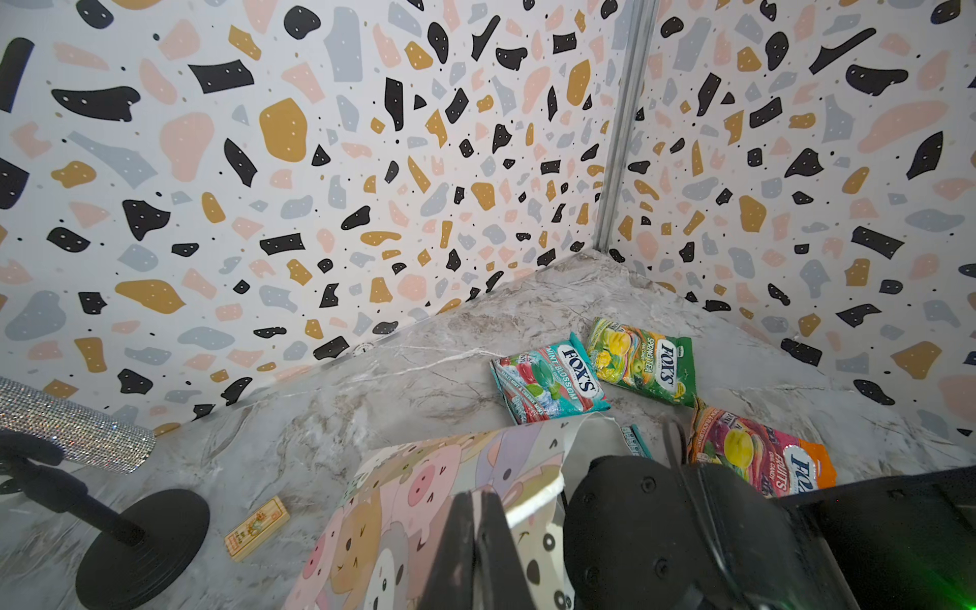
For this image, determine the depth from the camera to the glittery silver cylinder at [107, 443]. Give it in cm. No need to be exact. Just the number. 29
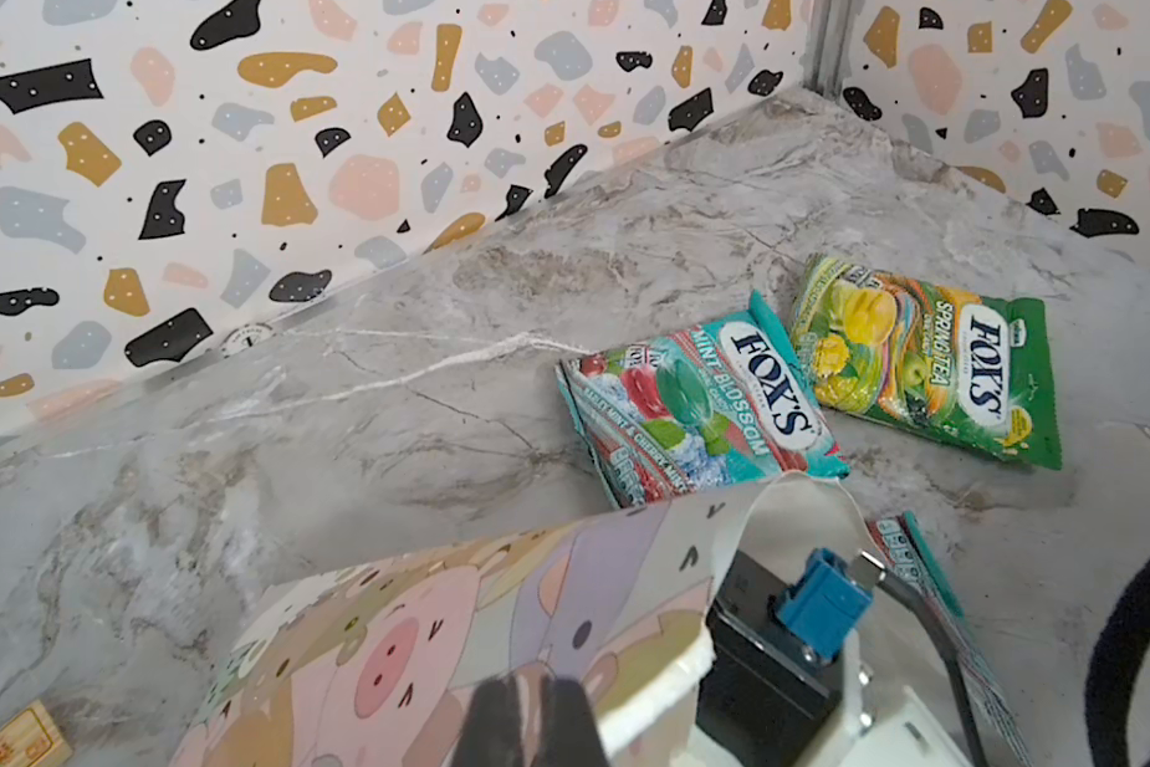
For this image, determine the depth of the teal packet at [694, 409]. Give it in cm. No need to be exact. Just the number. 49
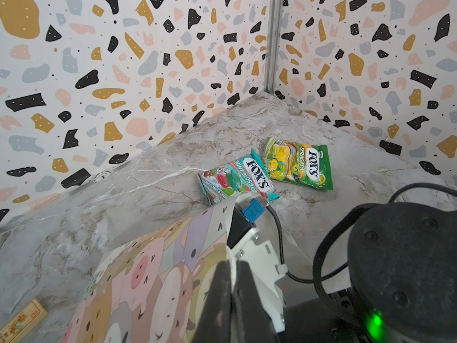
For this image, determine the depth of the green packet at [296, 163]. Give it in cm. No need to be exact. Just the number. 55
